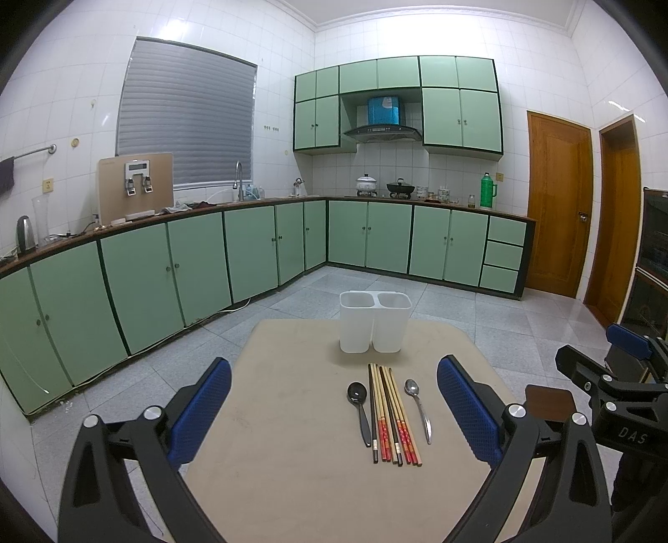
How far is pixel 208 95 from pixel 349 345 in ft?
7.851

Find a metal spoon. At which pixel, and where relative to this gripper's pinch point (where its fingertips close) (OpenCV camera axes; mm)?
(418, 407), offset (152, 186, 271)

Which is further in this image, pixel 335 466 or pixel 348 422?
pixel 348 422

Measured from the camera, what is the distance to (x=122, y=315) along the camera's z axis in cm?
104.7

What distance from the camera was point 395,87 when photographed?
1.987m

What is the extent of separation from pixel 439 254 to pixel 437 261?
73 mm

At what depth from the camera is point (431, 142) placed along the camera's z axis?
2.044m

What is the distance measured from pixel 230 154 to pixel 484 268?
8.574ft

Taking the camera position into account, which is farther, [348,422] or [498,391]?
[498,391]

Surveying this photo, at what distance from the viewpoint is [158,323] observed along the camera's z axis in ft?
4.188

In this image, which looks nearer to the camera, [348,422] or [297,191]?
[348,422]

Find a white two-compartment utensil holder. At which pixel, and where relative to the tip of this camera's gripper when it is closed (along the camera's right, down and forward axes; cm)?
[375,322], offset (8.7, 4.6, 40.2)

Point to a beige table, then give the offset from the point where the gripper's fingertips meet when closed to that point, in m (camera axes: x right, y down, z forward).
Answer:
(292,460), offset (-0.059, 0.222, 0.176)

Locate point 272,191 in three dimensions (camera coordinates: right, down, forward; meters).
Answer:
(-0.683, -1.026, 2.646)

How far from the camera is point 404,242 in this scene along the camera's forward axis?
2.427 meters

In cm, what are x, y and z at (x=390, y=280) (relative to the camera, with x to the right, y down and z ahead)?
(56.5, -3.5, 250.9)

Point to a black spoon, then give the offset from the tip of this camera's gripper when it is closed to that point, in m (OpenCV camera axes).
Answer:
(359,407), offset (0.045, 0.179, 0.274)

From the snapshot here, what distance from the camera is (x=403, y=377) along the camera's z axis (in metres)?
0.483

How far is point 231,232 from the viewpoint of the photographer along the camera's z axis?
166.8cm

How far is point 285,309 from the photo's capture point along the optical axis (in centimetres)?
189.7

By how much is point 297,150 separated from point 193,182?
4.832 ft
